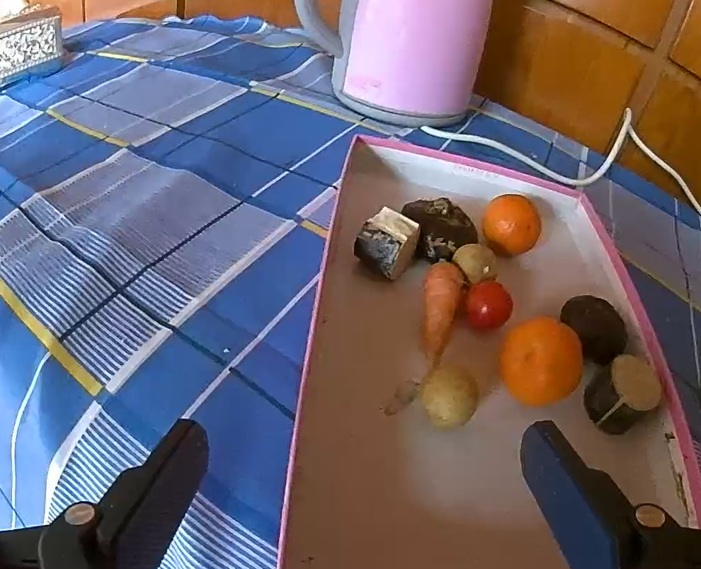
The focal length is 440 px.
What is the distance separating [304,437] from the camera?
0.165 metres

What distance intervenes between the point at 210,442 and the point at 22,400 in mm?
100

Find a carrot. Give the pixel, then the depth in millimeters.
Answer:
(440,311), 208 millimeters

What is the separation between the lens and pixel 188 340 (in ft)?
0.621

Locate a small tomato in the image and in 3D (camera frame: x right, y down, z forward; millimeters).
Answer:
(488, 306), at (68, 11, 209)

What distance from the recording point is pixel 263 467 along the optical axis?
0.155 m

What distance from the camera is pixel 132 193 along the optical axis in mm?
264

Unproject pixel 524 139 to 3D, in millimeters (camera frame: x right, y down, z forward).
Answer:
(185, -157, 423)

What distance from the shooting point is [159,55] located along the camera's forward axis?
0.483 m

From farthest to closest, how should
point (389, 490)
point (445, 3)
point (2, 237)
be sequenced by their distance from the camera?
point (445, 3), point (2, 237), point (389, 490)

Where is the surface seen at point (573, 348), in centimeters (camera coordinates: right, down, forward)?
(9.9, 2.8, 17.4)

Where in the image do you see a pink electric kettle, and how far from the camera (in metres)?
[410,0], 0.311 metres

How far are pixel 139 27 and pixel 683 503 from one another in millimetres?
890

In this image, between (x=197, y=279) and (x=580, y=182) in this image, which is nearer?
(x=197, y=279)

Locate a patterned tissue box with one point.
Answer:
(4,49)

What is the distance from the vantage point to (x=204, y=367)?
0.181 meters

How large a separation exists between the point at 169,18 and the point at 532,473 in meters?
0.875

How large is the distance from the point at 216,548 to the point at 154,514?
0.078 m

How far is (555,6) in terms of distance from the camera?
400 millimetres

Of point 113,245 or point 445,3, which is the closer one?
point 113,245

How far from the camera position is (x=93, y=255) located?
0.216 metres

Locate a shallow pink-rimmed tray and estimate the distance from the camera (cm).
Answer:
[438,552], 13.9 cm
